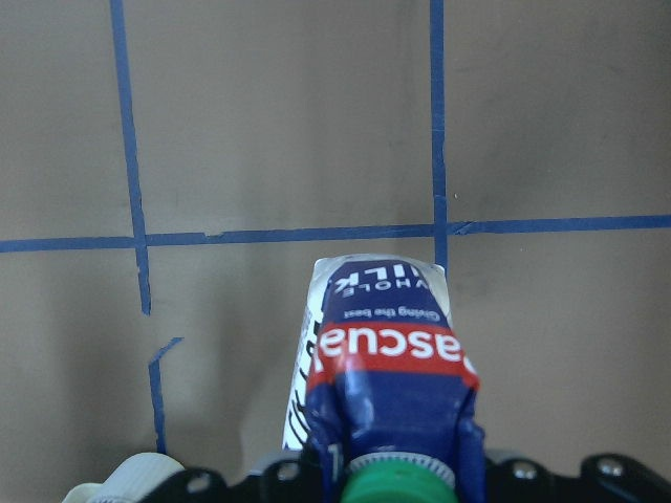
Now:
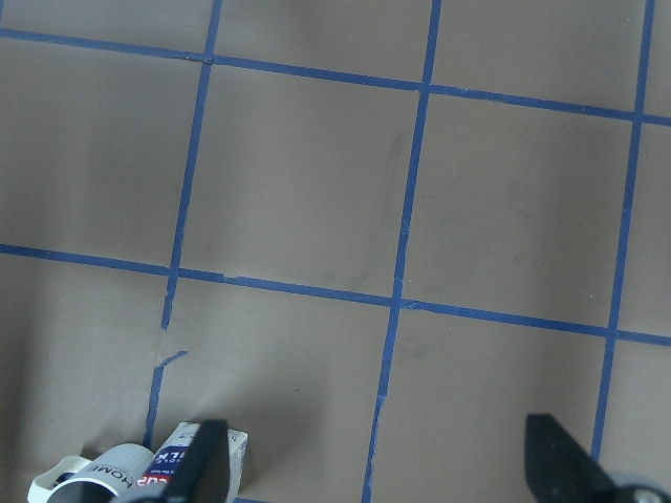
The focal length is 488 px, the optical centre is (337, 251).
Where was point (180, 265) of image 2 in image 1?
[147, 231]
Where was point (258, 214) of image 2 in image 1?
[231, 142]
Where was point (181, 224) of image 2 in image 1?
[134, 177]
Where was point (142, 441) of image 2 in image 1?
[155, 448]
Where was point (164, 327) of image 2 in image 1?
[146, 312]
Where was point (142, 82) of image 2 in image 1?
out of view
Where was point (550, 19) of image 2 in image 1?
out of view
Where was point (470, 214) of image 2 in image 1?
[529, 83]
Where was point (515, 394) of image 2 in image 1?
[620, 322]
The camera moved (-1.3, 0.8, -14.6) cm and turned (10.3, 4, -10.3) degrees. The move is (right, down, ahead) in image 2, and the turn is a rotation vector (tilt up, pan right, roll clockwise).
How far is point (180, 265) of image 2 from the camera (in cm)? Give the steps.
Match in image 1: (147, 231)
Lens distortion: small
With the camera's turn undone = (147, 231) rotated by (-10.3, -4, 10.3) degrees = (105, 281)
Shift in x = 105 - 180 = -75 px
Pixels from centre = 105 - 337 = -232 px
Depth = (focal length * move right - pixels from centre * move ahead) / shift = (488 * (-1.3) - (-232) * (-14.6)) / (-75) = (-634.4 - 3387.2) / (-75) = -4021.6 / (-75) = 53.6 cm
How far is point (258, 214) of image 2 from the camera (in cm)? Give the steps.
Match in image 1: (231, 142)
Lens distortion: small
With the camera's turn undone = (231, 142) rotated by (-10.3, -4, 10.3) degrees = (212, 210)
Shift in x = 212 - 258 = -46 px
Pixels from centre = 212 - 337 = -125 px
Depth = (focal length * move right - pixels from centre * move ahead) / shift = (488 * (-1.3) - (-125) * (-14.6)) / (-46) = (-634.4 - 1825) / (-46) = -2459.4 / (-46) = 53.5 cm
